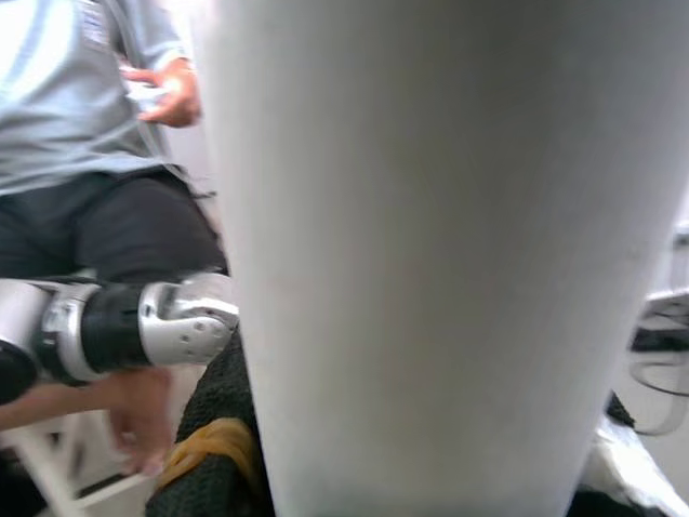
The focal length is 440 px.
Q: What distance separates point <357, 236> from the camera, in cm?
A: approx. 4.4 cm
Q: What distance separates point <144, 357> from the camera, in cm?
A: approx. 27.2 cm
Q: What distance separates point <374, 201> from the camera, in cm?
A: approx. 4.2 cm
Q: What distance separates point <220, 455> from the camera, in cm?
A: approx. 6.1 cm
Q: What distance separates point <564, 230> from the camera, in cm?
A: approx. 4.2 cm
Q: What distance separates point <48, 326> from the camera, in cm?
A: approx. 27.3 cm
